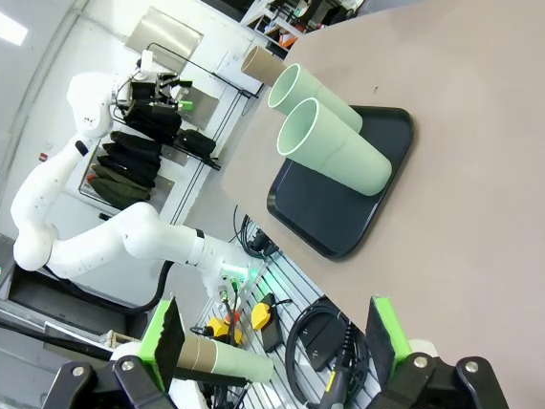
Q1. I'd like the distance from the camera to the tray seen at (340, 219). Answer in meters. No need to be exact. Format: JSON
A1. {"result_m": 0.56}

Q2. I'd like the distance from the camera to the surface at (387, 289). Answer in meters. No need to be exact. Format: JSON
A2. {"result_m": 0.42}

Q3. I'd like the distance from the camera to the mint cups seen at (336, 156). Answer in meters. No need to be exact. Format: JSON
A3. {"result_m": 0.44}

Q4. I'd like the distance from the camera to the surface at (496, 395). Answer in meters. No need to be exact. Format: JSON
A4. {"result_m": 0.08}

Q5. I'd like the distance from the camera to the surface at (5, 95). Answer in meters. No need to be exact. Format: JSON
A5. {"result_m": 2.57}

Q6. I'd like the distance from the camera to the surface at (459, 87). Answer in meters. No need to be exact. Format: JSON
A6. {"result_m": 0.44}

